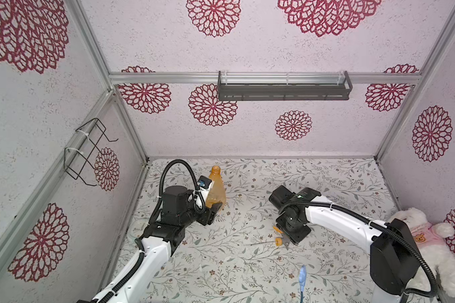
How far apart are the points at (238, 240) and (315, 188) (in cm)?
42.9
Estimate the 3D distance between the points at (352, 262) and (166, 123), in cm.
96.1
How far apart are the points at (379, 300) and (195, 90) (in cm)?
93.5
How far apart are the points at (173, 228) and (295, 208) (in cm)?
30.7
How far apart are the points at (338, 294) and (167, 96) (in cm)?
98.6
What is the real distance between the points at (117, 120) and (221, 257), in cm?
71.8
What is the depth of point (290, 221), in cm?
72.1
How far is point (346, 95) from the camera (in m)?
0.91
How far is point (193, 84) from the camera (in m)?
0.99
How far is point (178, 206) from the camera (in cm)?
63.6
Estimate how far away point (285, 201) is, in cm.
70.3
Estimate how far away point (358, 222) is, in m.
0.53
